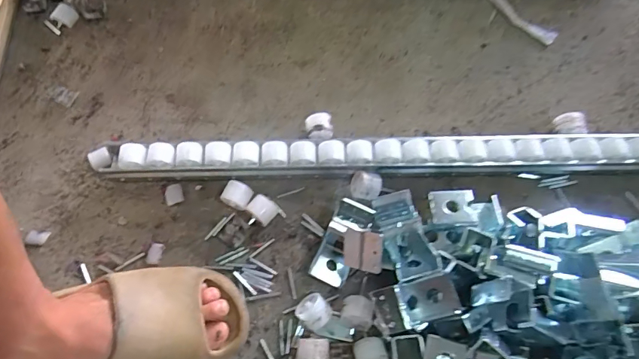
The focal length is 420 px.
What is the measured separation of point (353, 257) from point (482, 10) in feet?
1.467

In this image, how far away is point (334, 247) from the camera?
1.734 feet

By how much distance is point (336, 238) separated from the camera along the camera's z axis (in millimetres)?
534

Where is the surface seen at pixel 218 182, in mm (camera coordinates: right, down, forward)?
(-136, 4, 549)

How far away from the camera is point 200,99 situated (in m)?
0.595

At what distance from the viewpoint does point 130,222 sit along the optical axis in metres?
0.525

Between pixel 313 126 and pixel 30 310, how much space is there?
0.373m

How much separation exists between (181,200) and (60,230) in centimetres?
15.5

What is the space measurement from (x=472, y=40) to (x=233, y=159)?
1.323 feet

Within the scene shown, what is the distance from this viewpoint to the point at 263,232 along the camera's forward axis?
533 millimetres

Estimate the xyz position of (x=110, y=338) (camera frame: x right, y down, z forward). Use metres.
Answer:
(-0.203, 0.154, 0.393)

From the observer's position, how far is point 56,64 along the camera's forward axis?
0.611 metres

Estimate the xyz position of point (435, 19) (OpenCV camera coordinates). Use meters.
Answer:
(0.175, -0.244, 0.664)

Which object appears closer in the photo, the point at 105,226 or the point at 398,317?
the point at 398,317

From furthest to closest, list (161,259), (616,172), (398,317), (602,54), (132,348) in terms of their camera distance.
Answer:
(602,54), (616,172), (161,259), (398,317), (132,348)

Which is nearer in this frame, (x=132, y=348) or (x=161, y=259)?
(x=132, y=348)

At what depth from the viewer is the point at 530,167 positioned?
0.560 metres

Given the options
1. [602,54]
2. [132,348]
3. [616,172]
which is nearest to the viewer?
[132,348]

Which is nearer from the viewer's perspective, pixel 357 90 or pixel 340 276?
pixel 340 276

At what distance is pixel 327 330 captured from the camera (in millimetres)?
484

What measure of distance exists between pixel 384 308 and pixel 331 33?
16.42 inches

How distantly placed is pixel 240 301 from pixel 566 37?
603mm

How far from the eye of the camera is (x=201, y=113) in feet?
1.920
